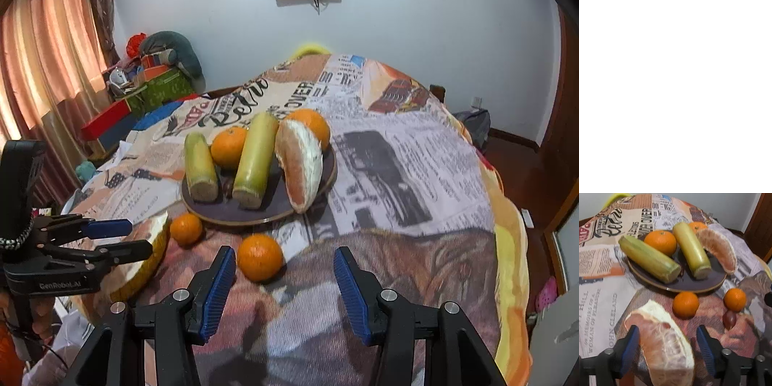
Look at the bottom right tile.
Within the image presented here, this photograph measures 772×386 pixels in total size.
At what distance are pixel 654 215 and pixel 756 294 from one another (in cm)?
46.0

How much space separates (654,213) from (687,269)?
1.222 feet

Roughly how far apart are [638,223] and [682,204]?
33.9 centimetres

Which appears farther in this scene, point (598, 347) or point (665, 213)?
point (665, 213)

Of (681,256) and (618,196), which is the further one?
(618,196)

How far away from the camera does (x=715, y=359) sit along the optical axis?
7.0cm

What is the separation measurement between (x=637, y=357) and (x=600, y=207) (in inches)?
60.80

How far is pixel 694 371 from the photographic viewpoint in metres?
0.10

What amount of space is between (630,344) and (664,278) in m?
0.11

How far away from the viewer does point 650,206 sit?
1.507 feet

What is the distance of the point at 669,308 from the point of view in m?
0.17

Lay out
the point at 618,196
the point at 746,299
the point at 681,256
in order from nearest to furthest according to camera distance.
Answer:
the point at 746,299 → the point at 681,256 → the point at 618,196

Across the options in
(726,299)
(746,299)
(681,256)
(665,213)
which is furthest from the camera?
(665,213)

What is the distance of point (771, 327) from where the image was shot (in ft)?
0.57

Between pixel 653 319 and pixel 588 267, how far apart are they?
6.42 inches

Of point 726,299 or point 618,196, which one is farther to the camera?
point 618,196

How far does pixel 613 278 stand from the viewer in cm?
17.7

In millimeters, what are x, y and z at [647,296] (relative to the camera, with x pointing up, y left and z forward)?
(-10, 40, 174)

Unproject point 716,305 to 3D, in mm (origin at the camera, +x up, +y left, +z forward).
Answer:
(-24, -63, 182)

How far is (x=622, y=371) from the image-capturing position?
0.06 meters

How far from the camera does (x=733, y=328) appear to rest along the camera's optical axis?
0.16m

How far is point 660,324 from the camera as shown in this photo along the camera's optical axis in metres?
0.13

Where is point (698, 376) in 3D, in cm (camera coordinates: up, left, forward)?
(-9.6, -2.8, 11.1)
